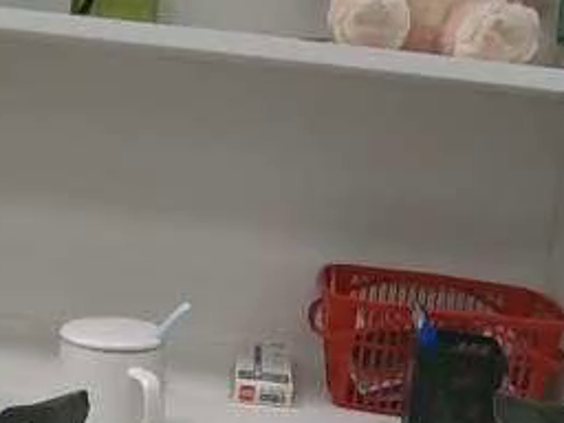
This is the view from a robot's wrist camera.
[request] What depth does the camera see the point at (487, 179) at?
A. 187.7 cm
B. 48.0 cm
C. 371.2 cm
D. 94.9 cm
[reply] D. 94.9 cm
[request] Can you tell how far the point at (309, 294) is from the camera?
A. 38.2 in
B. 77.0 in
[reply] A. 38.2 in
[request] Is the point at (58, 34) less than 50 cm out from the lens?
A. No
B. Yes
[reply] A. No
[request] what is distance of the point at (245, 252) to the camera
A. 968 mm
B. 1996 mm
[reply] A. 968 mm
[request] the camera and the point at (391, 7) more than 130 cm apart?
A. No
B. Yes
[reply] A. No
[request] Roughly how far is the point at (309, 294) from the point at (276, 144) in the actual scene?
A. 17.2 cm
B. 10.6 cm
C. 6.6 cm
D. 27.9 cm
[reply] A. 17.2 cm
